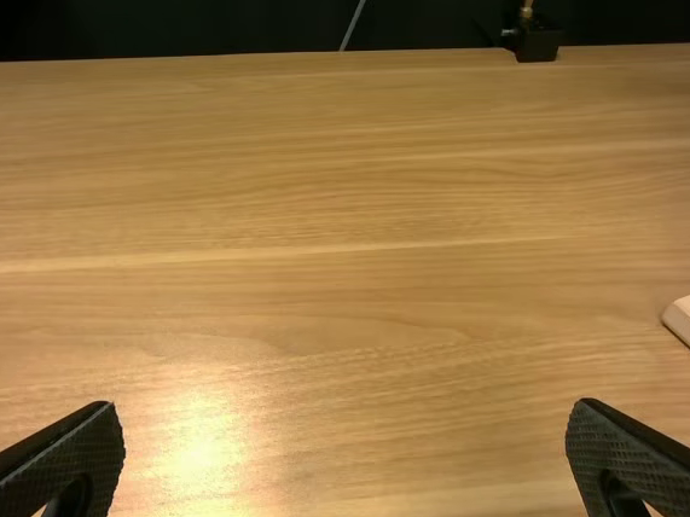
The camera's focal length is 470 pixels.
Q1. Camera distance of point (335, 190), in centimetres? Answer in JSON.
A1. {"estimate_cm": 36.0}

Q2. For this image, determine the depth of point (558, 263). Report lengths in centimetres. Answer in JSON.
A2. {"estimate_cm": 30.3}

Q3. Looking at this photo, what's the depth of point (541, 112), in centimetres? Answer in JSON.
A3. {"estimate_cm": 45.7}

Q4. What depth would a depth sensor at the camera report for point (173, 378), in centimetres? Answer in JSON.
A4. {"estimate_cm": 23.8}

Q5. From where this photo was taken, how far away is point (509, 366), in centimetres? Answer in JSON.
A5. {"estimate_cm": 24.5}

